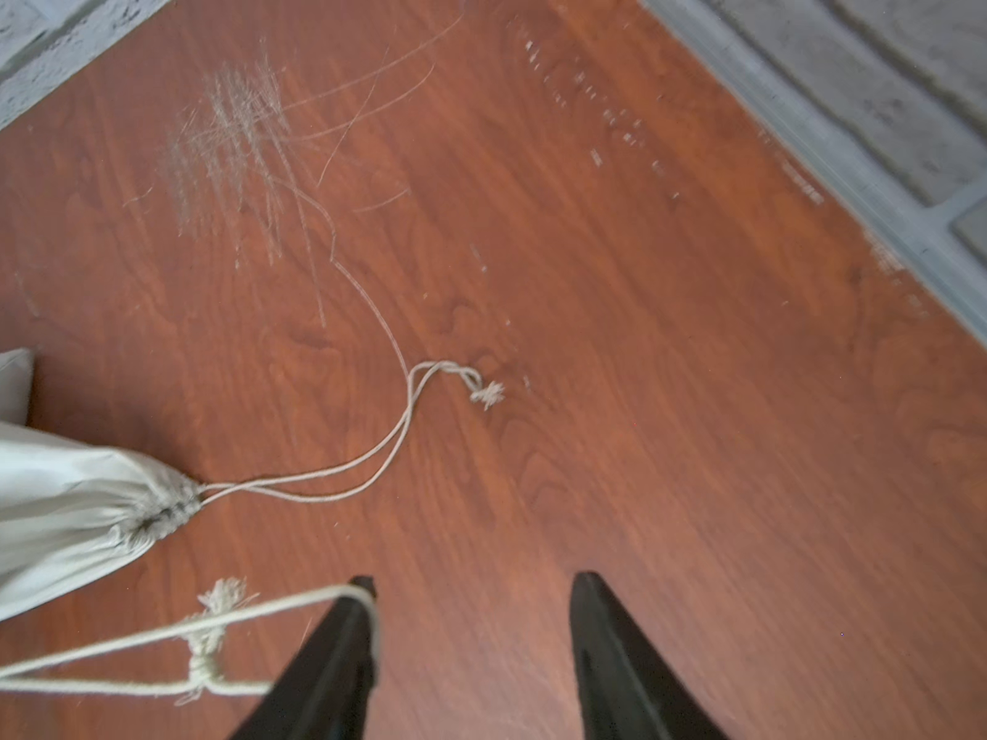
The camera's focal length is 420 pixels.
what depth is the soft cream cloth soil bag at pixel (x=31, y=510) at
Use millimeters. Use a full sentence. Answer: The estimated depth of the soft cream cloth soil bag at pixel (x=31, y=510) from the camera is 237mm.
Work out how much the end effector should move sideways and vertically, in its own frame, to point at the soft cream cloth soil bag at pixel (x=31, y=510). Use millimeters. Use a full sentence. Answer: The in-plane displacement from the gripper axis to the soft cream cloth soil bag at pixel (x=31, y=510) amounts to 256mm to the left and 88mm down.
